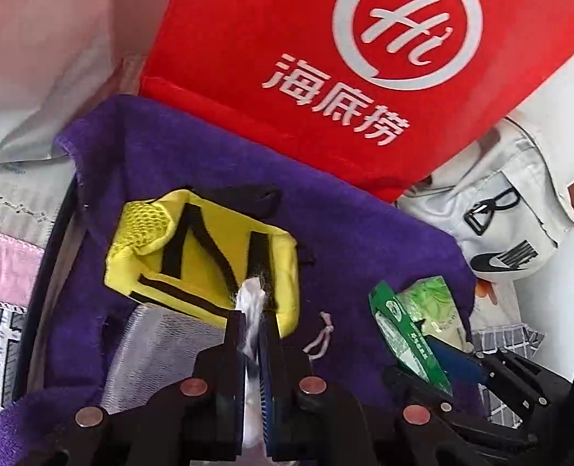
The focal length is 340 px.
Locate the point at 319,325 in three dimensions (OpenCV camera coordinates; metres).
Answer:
(0.022, 0.060, 0.210)

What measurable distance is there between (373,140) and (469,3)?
113 mm

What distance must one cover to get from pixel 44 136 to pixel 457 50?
0.755 feet

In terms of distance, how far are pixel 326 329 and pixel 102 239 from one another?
0.143 m

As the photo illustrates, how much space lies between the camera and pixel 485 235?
307mm

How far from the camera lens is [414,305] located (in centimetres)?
25.1

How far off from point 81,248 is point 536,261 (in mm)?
506

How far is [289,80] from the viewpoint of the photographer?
6.81 inches

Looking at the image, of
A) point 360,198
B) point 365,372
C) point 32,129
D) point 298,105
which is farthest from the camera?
point 360,198

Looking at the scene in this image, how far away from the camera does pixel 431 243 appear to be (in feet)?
0.961

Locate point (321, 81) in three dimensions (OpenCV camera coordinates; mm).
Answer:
(21, -84, 173)

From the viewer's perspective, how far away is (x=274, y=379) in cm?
8.2

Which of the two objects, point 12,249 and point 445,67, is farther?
point 445,67

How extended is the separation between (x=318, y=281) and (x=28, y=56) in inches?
8.48

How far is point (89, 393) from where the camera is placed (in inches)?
4.58

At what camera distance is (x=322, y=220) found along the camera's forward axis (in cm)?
24.4

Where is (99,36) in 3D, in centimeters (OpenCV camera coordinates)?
(-9.6, -10.7, 13.5)

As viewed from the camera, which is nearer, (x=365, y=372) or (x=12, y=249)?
(x=12, y=249)

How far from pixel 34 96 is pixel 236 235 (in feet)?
0.440

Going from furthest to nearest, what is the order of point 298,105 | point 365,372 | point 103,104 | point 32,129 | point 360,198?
point 360,198 > point 365,372 > point 298,105 > point 103,104 > point 32,129

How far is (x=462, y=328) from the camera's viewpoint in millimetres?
255

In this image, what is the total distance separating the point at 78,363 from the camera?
11.7 centimetres

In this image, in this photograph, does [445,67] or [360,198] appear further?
[360,198]
